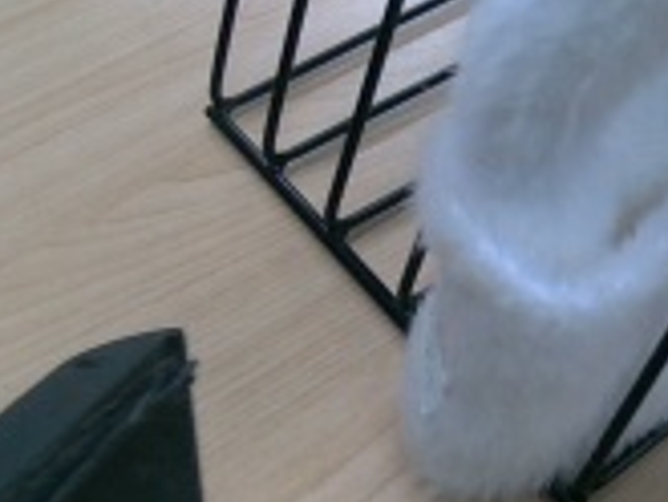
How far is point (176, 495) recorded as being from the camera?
88 mm

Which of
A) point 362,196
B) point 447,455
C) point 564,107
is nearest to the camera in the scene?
point 564,107

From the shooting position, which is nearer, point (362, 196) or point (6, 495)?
point (6, 495)

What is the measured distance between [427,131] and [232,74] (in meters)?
0.066

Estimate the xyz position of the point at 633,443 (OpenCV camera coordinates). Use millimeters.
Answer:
(66, 42, 183)

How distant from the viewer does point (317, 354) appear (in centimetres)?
21.4

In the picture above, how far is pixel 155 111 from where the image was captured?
10.99 inches

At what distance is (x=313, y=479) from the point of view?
0.637 ft

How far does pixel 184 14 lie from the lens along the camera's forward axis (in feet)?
1.014

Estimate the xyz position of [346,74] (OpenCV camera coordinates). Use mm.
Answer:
(5, -54, 277)

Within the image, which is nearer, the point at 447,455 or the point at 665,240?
the point at 665,240

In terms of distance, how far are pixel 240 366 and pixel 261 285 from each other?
0.024 metres

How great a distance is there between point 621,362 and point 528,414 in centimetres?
2.0

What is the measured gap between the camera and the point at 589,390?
0.155 m

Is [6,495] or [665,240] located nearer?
[6,495]

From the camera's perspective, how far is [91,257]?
0.805 ft

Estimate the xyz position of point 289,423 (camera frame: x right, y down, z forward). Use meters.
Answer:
(-0.010, 0.040, 0.204)

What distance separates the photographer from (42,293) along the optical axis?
240 mm

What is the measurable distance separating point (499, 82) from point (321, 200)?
116mm

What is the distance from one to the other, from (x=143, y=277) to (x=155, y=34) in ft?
0.335

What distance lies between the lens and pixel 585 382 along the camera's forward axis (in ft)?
0.505

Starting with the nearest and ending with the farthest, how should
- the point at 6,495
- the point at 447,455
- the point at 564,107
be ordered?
the point at 6,495 < the point at 564,107 < the point at 447,455

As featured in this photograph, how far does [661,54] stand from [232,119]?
0.160m
